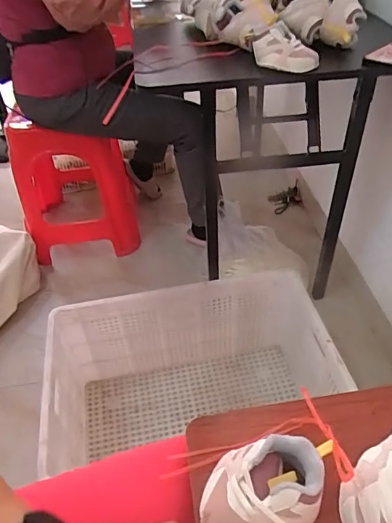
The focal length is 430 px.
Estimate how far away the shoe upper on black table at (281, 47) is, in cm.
79.8
